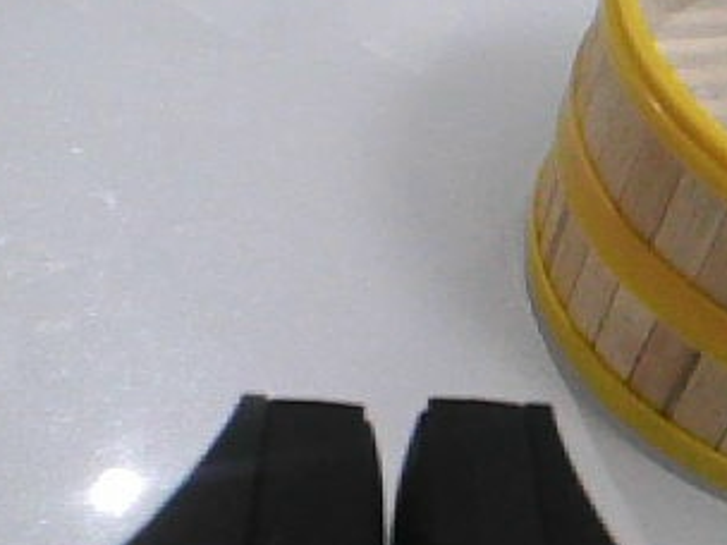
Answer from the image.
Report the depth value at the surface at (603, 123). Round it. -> 37 centimeters
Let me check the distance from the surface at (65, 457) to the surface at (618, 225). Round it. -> 19 centimeters
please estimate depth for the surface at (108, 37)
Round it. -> 52 centimeters
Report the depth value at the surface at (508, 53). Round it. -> 55 centimeters
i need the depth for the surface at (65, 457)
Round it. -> 38 centimeters
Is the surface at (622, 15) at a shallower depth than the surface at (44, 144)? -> yes
